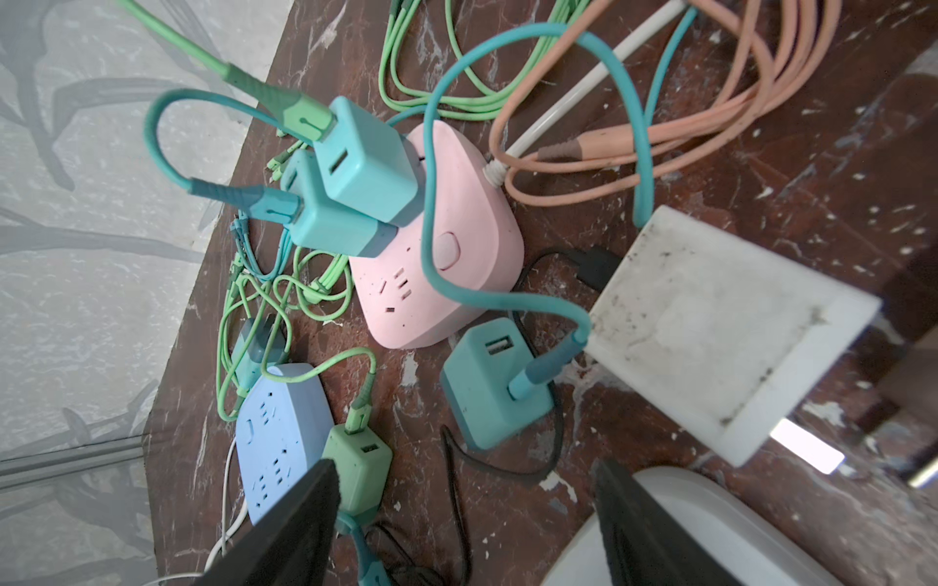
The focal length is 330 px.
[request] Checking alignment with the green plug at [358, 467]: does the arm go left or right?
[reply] Looks like left.
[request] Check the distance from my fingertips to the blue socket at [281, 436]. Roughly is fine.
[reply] 8 inches, roughly.
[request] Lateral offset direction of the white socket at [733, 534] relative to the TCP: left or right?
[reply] Right!
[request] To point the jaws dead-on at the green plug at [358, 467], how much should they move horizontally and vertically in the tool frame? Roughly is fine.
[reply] In gripper coordinates, pointing the fingers straight at the green plug at [358, 467] calls for a shift of 2 inches to the left and 3 inches down.
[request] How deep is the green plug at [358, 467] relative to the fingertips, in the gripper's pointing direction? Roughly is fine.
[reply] About 3 inches.
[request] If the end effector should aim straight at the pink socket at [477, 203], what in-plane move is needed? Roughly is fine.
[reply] 0 inches to the right and 2 inches up, then it's aligned.
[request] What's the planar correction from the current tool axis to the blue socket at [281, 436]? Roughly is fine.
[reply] In the tool frame, pointing the fingers straight at the blue socket at [281, 436] calls for a shift of 5 inches to the left and 4 inches down.
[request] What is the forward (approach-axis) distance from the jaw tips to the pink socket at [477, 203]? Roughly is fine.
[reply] About 4 inches.
